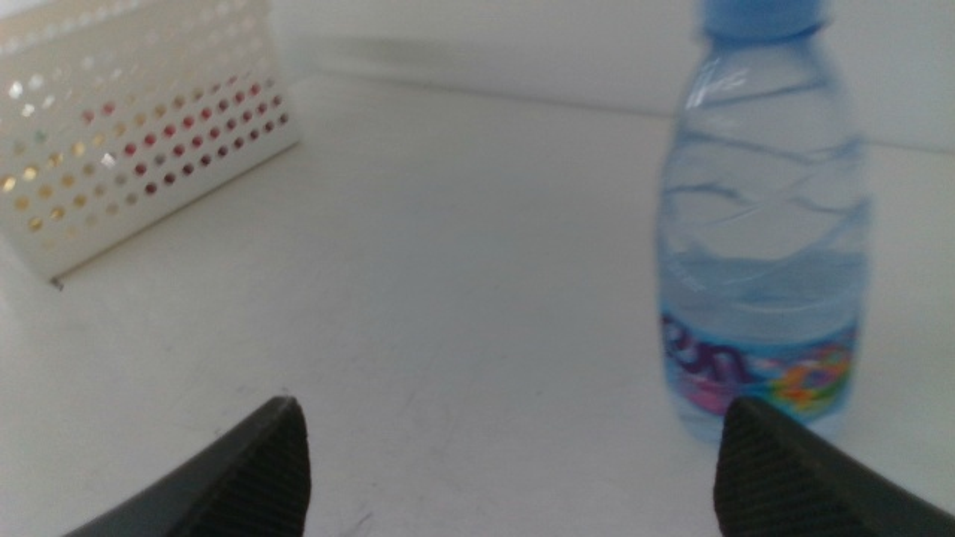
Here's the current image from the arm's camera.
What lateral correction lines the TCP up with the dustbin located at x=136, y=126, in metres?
0.239 m left
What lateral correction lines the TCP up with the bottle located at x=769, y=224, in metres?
0.077 m right
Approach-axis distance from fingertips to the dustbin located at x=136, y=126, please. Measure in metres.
About 0.363 m
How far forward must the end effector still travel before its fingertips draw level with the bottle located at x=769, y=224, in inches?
About 3.4 in
